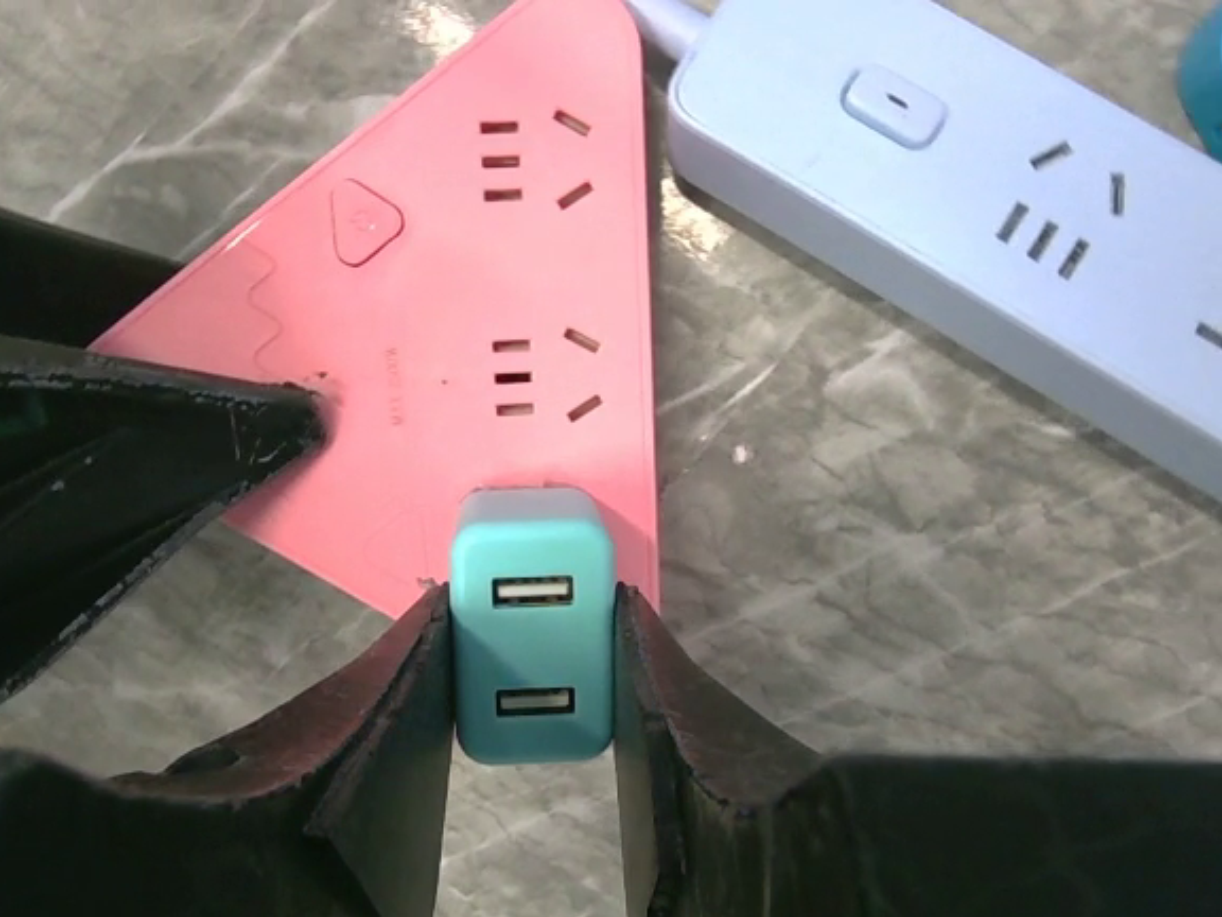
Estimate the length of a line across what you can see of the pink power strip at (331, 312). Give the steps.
Physical size: about 11.0 cm
Opposite edges: (121, 320), (651, 302)
Size in pixels = sqrt((651 - 121)^2 + (320 - 302)^2) = 530 px
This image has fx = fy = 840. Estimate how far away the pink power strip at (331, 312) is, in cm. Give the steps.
Depth = focal length * physical size / size in pixels = 840 * 11.0 / 530 = 17.4 cm
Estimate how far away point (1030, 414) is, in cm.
18.5
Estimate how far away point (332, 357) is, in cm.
16.7
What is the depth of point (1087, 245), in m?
0.149
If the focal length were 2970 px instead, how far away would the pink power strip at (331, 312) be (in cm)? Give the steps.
Depth = focal length * physical size / size in pixels = 2970 * 11.0 / 530 = 61.6 cm
